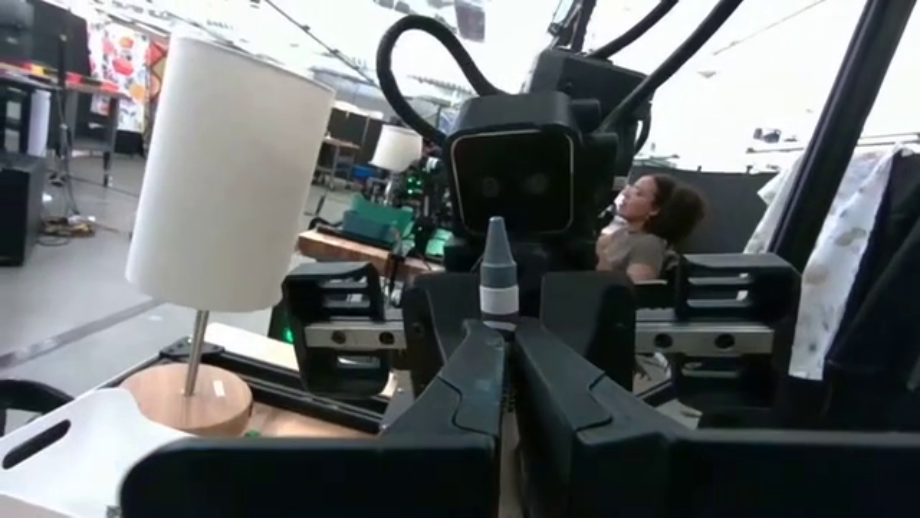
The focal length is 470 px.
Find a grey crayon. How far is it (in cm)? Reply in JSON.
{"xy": [498, 311], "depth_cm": 10.4}
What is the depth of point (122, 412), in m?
0.437
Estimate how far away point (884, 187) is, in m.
1.877
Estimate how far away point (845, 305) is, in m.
1.932
